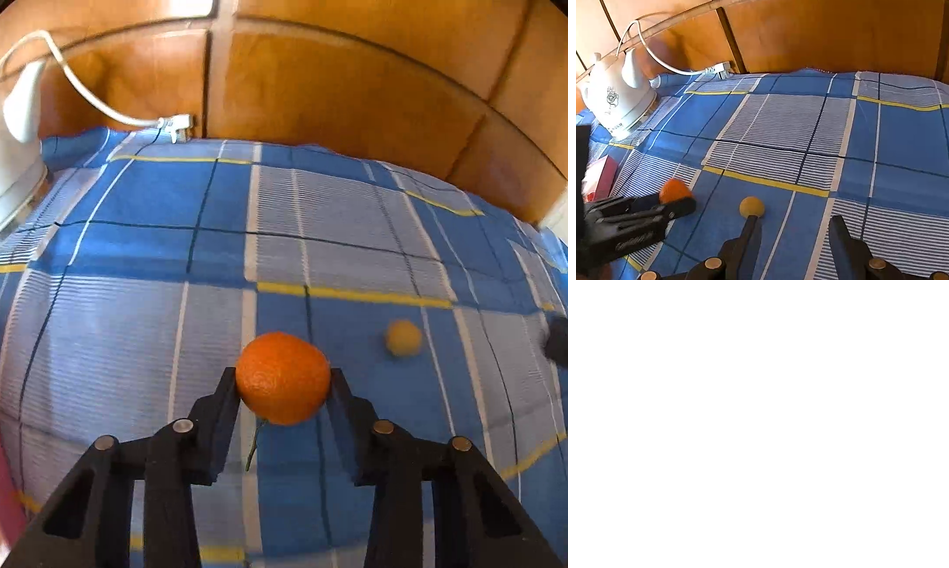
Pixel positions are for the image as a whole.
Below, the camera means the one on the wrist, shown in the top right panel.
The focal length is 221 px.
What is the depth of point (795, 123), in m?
0.290
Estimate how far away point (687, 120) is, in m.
0.344
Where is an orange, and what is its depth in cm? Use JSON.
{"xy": [675, 190], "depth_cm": 21.5}
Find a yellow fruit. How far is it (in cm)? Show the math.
Position in the image: (752, 207)
Edge pixels: (738, 208), (764, 205)
Size in the image = √((764 − 738)² + (208 − 205)²) = 26 px
True size ≈ 2.6 cm
Distance = focal length × true size / size in the image = 221 × 2.6 / 26 = 22.1 cm
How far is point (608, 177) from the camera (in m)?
0.283
